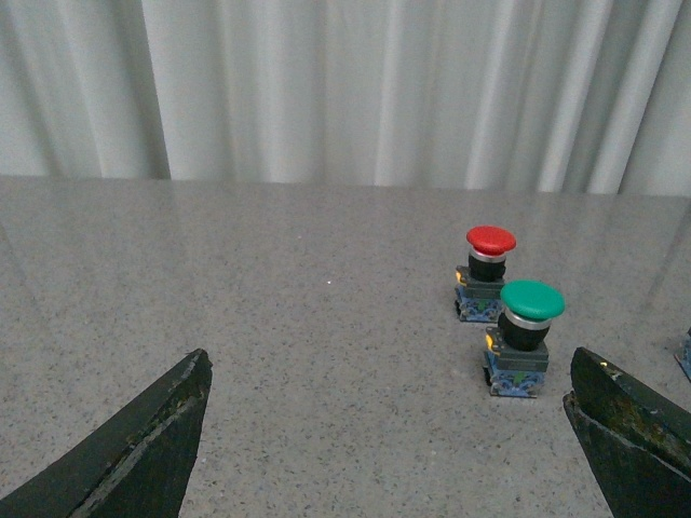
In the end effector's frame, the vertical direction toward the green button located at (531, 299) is down.
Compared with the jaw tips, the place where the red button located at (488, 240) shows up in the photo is higher.
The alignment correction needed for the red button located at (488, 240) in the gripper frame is 0.10 m right and 0.08 m down.
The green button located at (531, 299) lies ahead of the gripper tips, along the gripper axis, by 0.14 m.
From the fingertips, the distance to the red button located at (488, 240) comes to 0.26 m.
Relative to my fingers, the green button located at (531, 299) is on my right.
